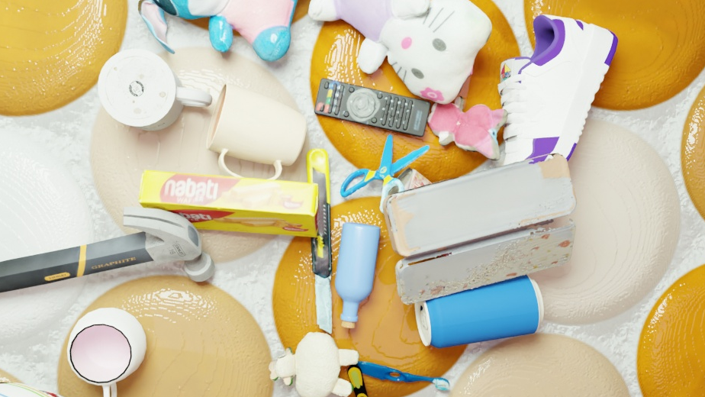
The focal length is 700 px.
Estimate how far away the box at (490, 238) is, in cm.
81.1
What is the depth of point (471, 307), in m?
0.842
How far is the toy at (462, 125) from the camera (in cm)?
87.3
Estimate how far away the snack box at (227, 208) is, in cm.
81.9
